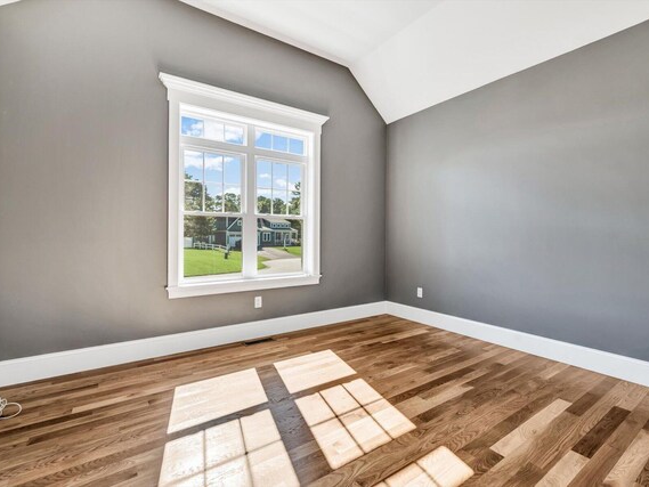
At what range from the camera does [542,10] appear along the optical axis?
261 centimetres

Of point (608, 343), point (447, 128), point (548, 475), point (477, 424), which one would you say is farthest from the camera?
point (447, 128)

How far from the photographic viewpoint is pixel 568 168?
279 cm

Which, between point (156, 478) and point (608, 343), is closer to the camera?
point (156, 478)

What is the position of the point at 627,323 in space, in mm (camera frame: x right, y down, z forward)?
(2433, 639, 2463)

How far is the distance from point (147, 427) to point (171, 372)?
0.77 metres

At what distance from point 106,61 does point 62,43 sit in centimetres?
29

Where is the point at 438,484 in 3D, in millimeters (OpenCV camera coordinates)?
(524, 1101, 1442)

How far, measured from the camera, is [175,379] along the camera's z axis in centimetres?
254

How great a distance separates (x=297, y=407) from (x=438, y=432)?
90 centimetres

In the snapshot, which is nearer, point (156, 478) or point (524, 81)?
point (156, 478)

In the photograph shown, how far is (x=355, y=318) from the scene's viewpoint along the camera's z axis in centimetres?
431

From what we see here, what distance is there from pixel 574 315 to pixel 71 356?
4279 millimetres

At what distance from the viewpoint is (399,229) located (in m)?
4.45

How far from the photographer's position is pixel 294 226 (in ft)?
13.1

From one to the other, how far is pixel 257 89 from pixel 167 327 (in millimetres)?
2624

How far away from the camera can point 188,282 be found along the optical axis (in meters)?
3.23

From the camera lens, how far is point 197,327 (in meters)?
3.20

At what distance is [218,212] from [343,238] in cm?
163

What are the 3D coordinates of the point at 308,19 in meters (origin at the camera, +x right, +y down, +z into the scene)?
(-0.16, -2.30, 3.29)

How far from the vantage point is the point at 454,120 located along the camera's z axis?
3.76 m

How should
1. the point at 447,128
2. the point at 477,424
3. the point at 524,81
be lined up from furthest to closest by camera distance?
the point at 447,128 → the point at 524,81 → the point at 477,424

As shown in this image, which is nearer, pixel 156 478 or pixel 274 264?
pixel 156 478
